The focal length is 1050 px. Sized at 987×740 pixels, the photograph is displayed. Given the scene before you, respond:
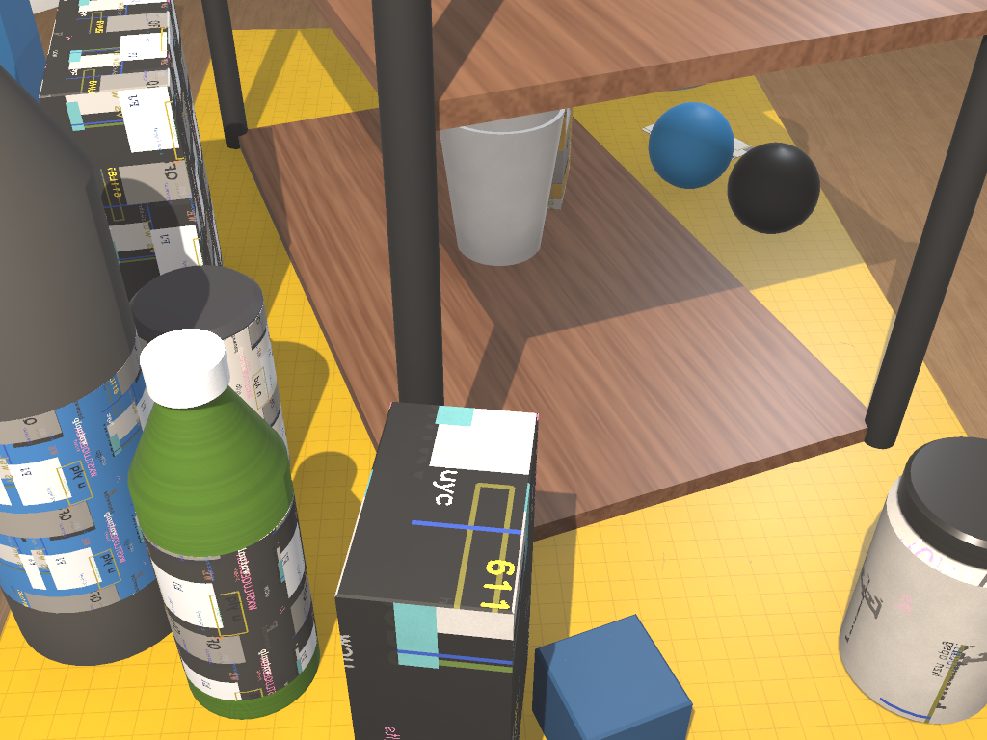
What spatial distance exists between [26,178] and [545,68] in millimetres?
191

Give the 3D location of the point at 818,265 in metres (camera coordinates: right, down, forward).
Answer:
(0.235, -0.075, 0.761)

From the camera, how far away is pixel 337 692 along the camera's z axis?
0.486m

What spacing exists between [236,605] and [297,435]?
203 mm

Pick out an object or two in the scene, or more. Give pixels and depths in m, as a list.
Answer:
- box (441,576): 0.341 m

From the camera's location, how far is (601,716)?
42.2 cm

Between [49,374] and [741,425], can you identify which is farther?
[741,425]

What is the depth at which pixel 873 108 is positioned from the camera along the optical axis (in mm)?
2510

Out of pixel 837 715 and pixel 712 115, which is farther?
pixel 712 115

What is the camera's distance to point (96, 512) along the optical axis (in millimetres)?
441

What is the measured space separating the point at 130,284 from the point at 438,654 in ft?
1.053

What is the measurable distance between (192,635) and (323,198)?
17.35 inches

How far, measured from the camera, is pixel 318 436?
0.619 meters

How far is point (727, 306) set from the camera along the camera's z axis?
701 mm

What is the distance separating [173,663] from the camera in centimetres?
49.7

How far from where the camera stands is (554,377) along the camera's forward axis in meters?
0.644

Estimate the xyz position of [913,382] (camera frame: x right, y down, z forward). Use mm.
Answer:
(232, 7, 583)
